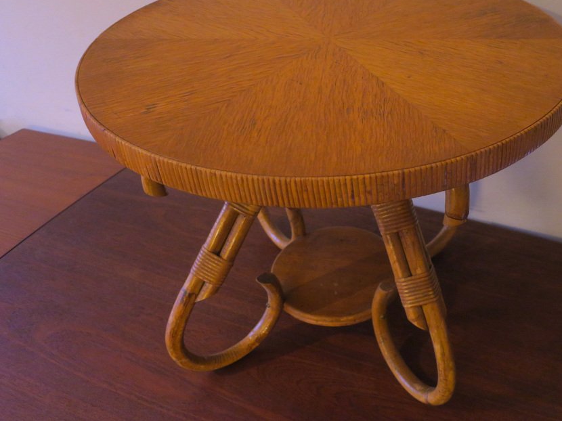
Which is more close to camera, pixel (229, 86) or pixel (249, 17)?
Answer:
Pixel (229, 86).
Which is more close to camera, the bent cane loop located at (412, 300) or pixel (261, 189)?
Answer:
Pixel (261, 189).
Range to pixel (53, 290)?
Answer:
57.2 inches.
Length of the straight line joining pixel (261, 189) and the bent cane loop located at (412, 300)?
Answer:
12.5 inches.
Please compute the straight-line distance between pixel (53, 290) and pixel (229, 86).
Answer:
24.7 inches.
